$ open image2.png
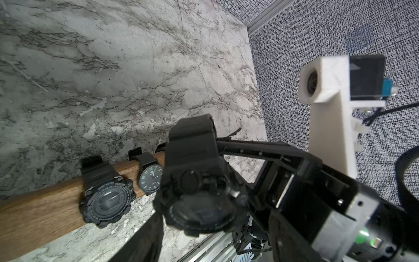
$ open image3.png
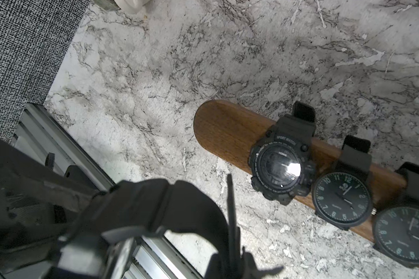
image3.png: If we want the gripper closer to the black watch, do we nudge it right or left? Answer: right
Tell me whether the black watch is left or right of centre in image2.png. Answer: left
